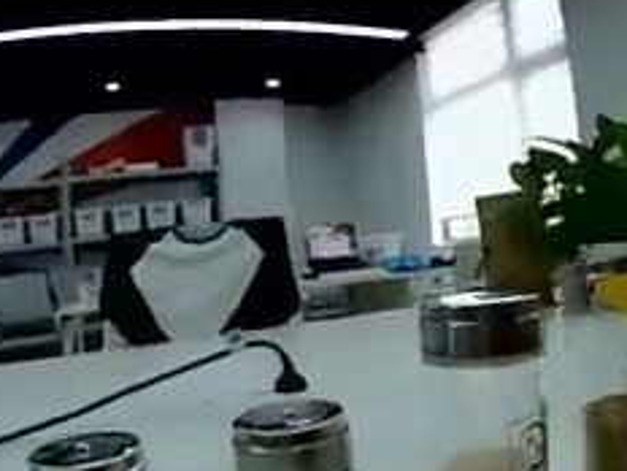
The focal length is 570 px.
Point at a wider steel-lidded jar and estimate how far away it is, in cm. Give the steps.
Pixel: (474, 334)
Opposite edges: (436, 434), (546, 428)
Apparent size = √((546 − 436)² + (434 − 428)²) = 110 px
Actual size ≈ 4.7 cm
Distance from the camera = focal length × actual size / apparent size = 570 × 4.7 / 110 = 24.4 cm
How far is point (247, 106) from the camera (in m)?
5.198
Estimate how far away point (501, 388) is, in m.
0.224
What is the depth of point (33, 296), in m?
3.935
